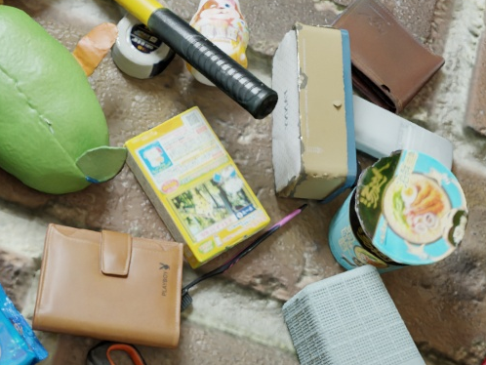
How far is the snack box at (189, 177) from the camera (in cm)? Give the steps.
Edge pixels: (157, 125), (233, 246)
Physical size across the line of sight ≈ 14.1 cm
Size in pixels = √((233 - 157)² + (246 - 125)²) = 143 px
Focal length ≈ 900 px
Distance from the camera = focal length · physical size / size in pixels = 900 · 14.1 / 143 = 88.7 cm
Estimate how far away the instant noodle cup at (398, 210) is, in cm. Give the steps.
Edge pixels: (330, 224), (467, 224)
Physical size across the line of sight ≈ 13.3 cm
Size in pixels = 467 - 330 = 137 px
Distance from the camera = focal length · physical size / size in pixels = 900 · 13.3 / 137 = 87.4 cm
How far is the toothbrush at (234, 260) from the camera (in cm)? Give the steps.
Edge pixels: (181, 309), (305, 203)
Physical size across the line of sight ≈ 16.0 cm
Size in pixels = √((305 - 181)² + (309 - 203)²) = 163 px
Distance from the camera = focal length · physical size / size in pixels = 900 · 16.0 / 163 = 88.3 cm
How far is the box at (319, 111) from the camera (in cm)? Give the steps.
Edge pixels: (309, 25), (316, 200)
Physical size across the line of sight ≈ 17.6 cm
Size in pixels = √((316 - 309)² + (200 - 25)²) = 175 px
Distance from the camera = focal length · physical size / size in pixels = 900 · 17.6 / 175 = 90.5 cm
